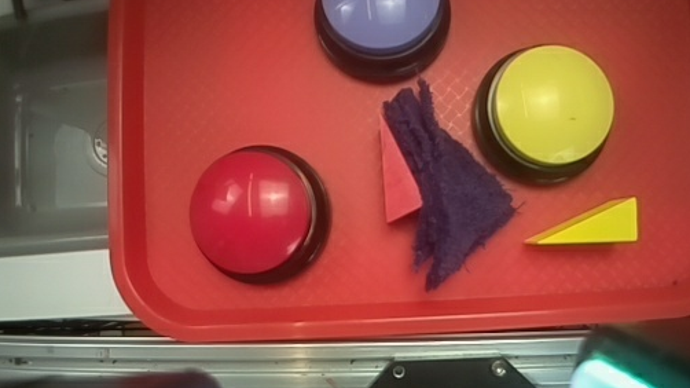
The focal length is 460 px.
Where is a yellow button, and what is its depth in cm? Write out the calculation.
Position in the image: (551, 106)
Edges: (508, 61), (596, 149)
Apparent size = √((596 - 508)² + (149 - 61)²) = 124 px
True size ≈ 7.2 cm
Depth = focal length · true size / apparent size = 460 · 7.2 / 124 = 26.7 cm
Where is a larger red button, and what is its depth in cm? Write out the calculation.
Position in the image: (254, 208)
Edges: (190, 216), (325, 216)
Apparent size = 325 - 190 = 135 px
True size ≈ 7.7 cm
Depth = focal length · true size / apparent size = 460 · 7.7 / 135 = 26.2 cm
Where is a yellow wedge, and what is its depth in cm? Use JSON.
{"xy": [590, 224], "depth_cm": 26.0}
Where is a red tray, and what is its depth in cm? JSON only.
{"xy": [199, 65], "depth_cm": 28.9}
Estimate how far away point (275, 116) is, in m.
0.288
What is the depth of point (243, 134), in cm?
28.7
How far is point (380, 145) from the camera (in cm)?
28.9
